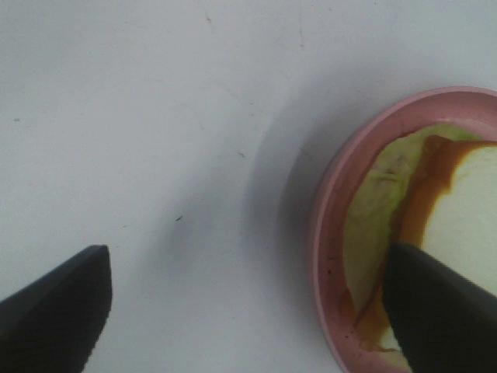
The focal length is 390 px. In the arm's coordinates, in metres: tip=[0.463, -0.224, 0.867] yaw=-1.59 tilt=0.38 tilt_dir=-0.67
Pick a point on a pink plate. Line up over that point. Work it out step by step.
Pink plate: pixel (330, 233)
Spot straight below the gripper: (198, 210)
Offset right in the picture ≈ 0.082 m
Offset up in the picture ≈ -0.015 m
Picture right, in the arm's axes = (cos(yaw), sin(yaw)) = (cos(-1.59), sin(-1.59)) = (-0.019, -1.000)
Picture up, in the arm's axes = (-sin(yaw), cos(yaw)) = (1.000, -0.019)
Move = offset right × picture right + offset up × picture up = 0.082 × (-0.019, -1.000) + (-0.015) × (1.000, -0.019) = (-0.017, -0.082) m
Target = tip + move = (0.463, -0.224) + (-0.017, -0.082) = (0.446, -0.306) m
Distance to move = √((-0.017)² + (-0.082)²) = 0.084 m
Lined up before the move (within 0.02 m)? 0.084 ≥ 0.02, so no
